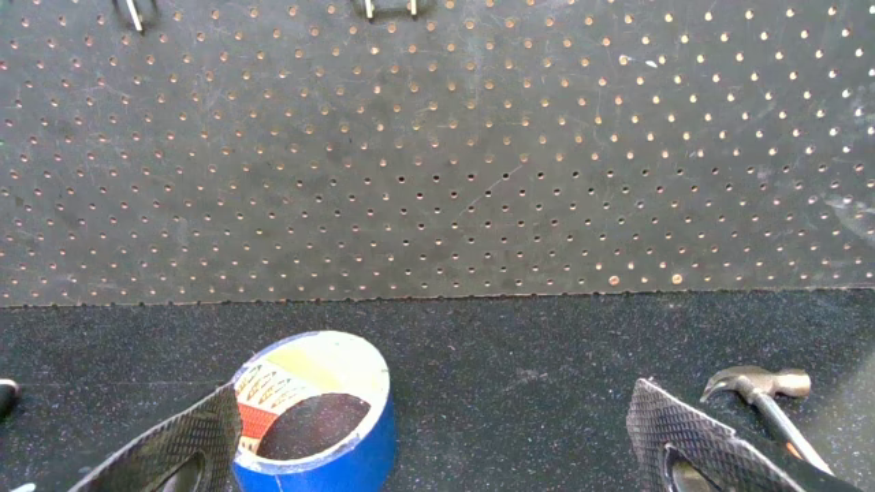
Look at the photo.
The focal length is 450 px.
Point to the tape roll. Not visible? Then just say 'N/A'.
(313,409)
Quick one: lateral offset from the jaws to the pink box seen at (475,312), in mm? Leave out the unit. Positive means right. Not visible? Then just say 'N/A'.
N/A
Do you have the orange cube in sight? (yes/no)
No
